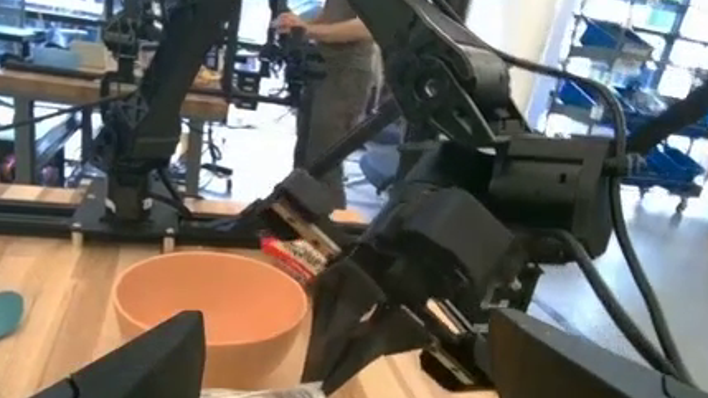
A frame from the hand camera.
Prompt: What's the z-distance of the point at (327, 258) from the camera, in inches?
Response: roughly 13.0 in

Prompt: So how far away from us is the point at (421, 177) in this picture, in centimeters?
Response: roughly 36.7 cm

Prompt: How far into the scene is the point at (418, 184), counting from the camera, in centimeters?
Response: roughly 35.5 cm

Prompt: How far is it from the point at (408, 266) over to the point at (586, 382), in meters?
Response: roughly 0.227 m

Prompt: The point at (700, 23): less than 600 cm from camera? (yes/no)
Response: yes

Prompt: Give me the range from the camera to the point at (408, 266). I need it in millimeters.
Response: roughly 304 mm

